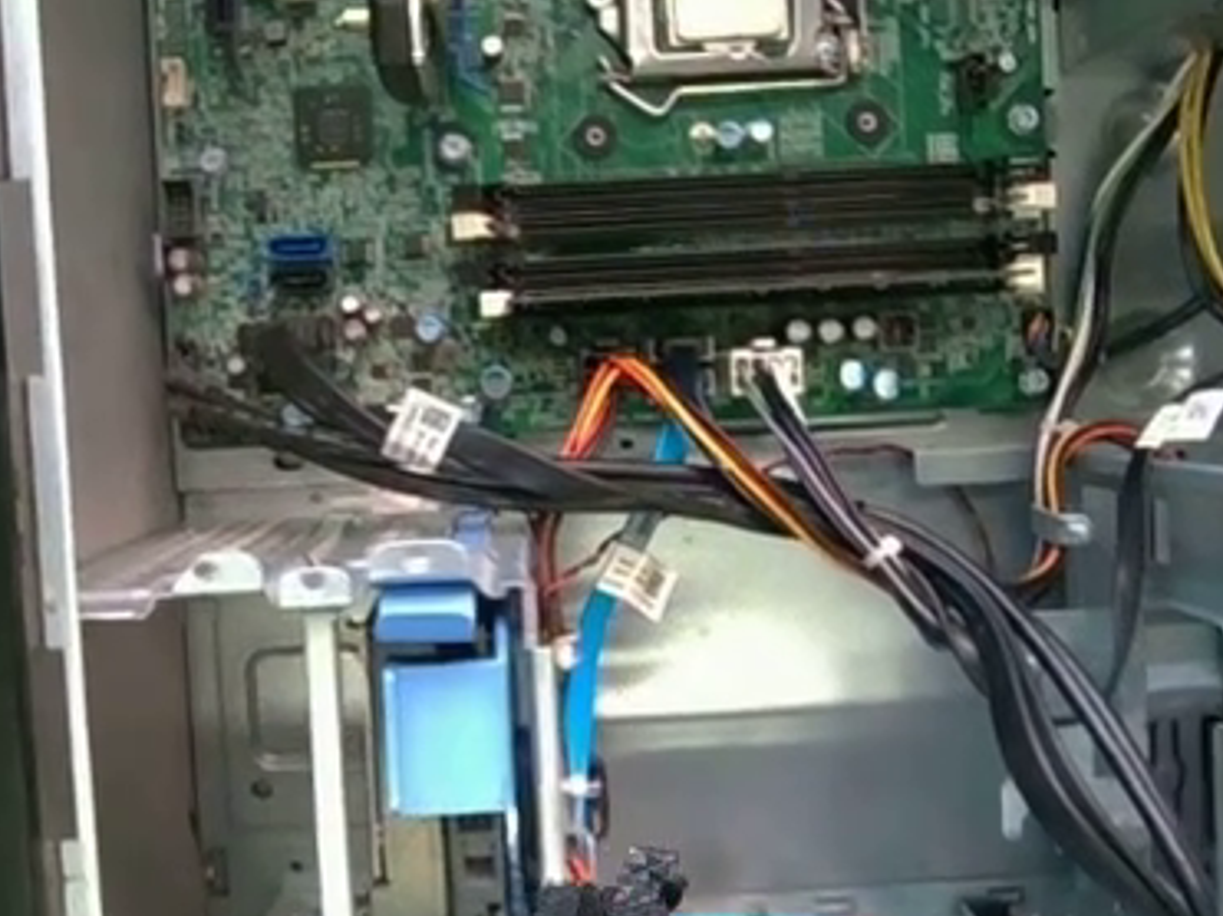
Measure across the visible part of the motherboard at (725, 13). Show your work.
Physical size ≈ 24.4 cm
Opposite edges: (157, 35), (1037, 1)
Apparent size = sqrt((1037 - 157)^2 + (35 - 1)^2) = 881 px
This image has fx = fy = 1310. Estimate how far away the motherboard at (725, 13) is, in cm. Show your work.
Distance = focal length * physical size / apparent size = 1310 * 24.4 / 881 = 36.3 cm
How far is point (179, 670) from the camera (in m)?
0.366
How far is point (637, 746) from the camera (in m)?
0.385
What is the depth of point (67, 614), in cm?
21.3
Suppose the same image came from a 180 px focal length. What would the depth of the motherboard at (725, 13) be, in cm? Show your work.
Distance = focal length * physical size / apparent size = 180 * 24.4 / 881 = 5.0 cm
